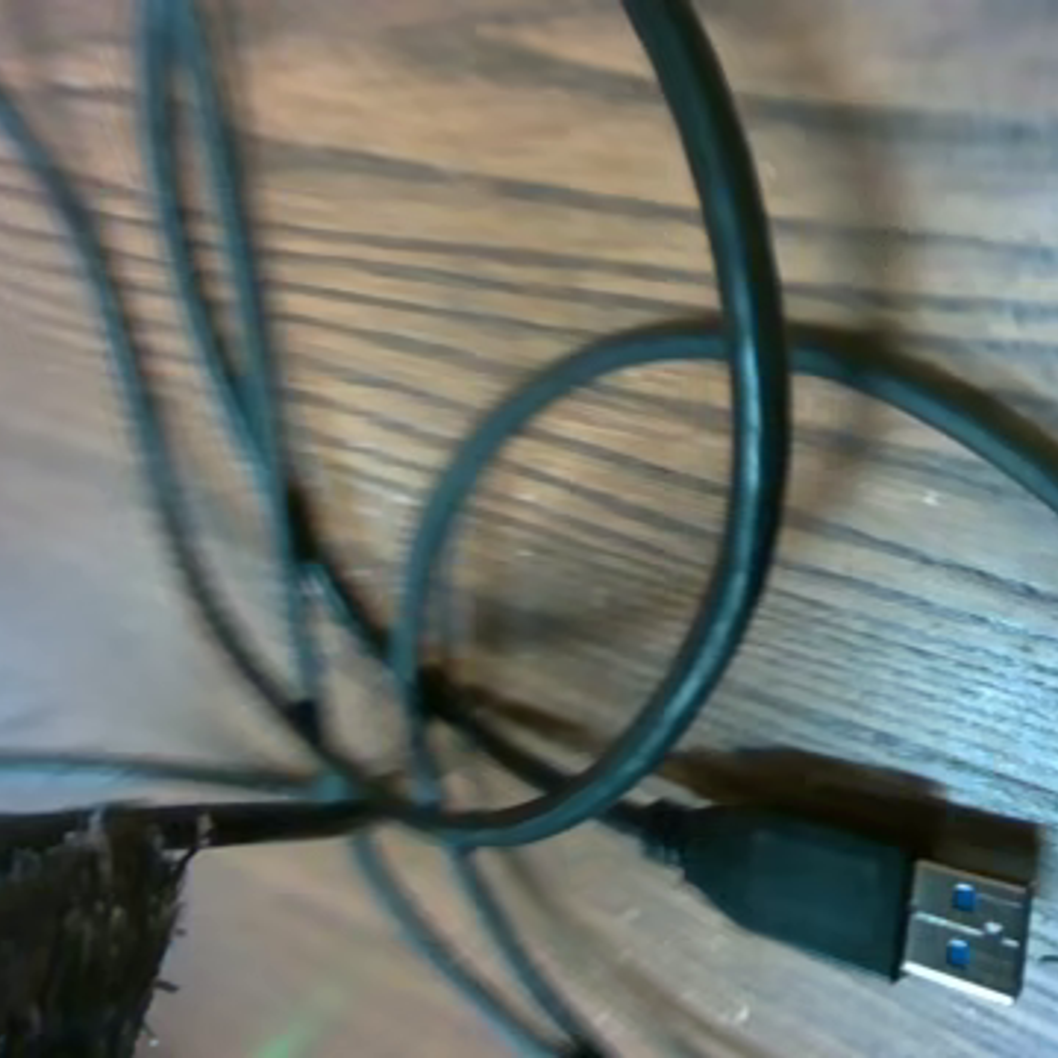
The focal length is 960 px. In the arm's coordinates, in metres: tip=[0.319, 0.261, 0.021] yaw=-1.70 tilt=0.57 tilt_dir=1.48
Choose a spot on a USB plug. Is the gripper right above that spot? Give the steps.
USB plug: pixel (900, 897)
Spot straight below the gripper: (788, 717)
Gap right in the picture ≈ 0.019 m
Gap up in the picture ≈ -0.014 m
Picture right, in the arm's axes = (cos(yaw), sin(yaw)) = (cos(-1.70), sin(-1.70)) = (-0.129, -0.992)
Picture up, in the arm's axes = (-sin(yaw), cos(yaw)) = (0.992, -0.129)
Move = gap right × picture right + gap up × picture up = 0.019 × (-0.129, -0.992) + (-0.014) × (0.992, -0.129) = (-0.016, -0.017) m
New position = tip + move = (0.319, 0.261) + (-0.016, -0.017) = (0.303, 0.244) m
Distance to move = √((-0.016)² + (-0.017)²) = 0.023 m
Lined up (within 0.02 m)? 0.023 ≥ 0.02, so no
